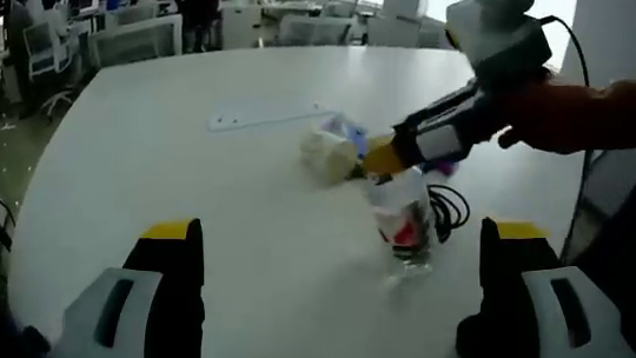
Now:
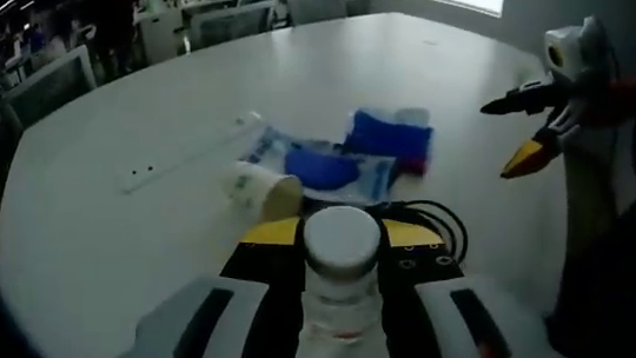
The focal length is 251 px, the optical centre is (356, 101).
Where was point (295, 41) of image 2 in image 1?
[368, 59]
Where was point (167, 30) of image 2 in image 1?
[247, 23]
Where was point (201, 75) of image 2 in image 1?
[285, 67]
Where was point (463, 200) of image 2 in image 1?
[476, 200]
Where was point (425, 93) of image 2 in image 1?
hidden
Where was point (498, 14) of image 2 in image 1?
[559, 68]
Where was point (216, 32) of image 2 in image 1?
[298, 35]
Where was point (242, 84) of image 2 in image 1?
[320, 81]
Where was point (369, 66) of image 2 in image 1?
[428, 90]
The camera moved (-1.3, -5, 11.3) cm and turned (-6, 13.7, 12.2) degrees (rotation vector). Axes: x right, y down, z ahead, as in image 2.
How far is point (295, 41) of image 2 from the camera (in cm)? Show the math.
Match in image 1: (368, 59)
Lens distortion: small
Corrected for the turn = (368, 59) rotated by (6, -13.7, -12.2) degrees = (295, 35)
Disparity in y = 35 - 41 = -6 px, too small to triangulate
Depth by eye ≈ 88.9 cm
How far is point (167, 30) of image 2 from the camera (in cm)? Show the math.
Match in image 1: (247, 23)
Lens distortion: too large to triangulate
Depth by eye ≈ 230.2 cm
